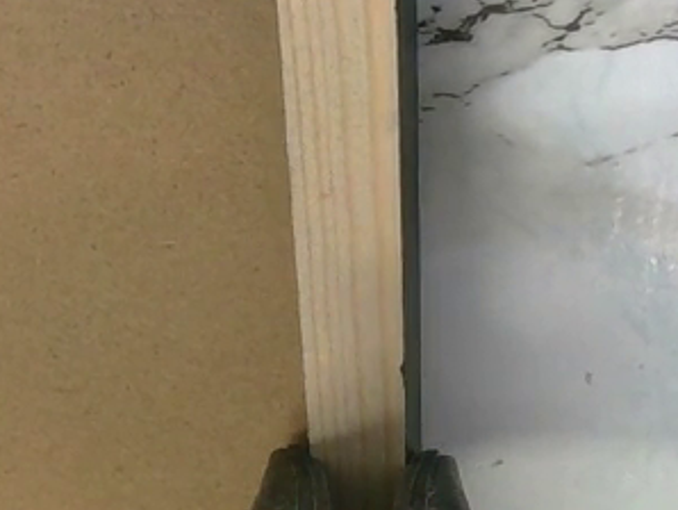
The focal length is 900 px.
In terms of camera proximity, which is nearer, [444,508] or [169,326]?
[444,508]

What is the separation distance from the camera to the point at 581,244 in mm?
143

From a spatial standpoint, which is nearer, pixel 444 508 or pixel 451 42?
pixel 444 508

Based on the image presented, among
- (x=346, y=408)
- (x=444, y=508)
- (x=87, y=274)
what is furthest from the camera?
(x=87, y=274)

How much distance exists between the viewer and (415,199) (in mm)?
141

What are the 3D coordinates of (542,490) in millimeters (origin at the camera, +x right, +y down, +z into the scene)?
(38, 44, 160)

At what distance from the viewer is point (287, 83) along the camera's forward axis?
0.125m

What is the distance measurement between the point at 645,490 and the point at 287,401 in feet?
0.220

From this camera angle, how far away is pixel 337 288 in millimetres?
130

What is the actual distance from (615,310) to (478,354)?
2.4 cm

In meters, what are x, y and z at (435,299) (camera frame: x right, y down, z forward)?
(0.016, 0.008, 0.151)

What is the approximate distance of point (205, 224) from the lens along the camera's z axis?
15.1cm

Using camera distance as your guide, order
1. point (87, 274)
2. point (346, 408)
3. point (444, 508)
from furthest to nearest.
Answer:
point (87, 274), point (346, 408), point (444, 508)

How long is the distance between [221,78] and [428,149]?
0.110 ft

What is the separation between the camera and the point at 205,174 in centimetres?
14.8

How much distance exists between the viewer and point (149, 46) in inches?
5.64

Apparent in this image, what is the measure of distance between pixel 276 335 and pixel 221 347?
1.0 cm

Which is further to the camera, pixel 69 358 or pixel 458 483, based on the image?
pixel 69 358

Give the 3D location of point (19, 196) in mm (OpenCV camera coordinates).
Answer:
(-53, -9, 155)

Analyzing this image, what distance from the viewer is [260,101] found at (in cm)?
14.2

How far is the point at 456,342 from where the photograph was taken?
153mm
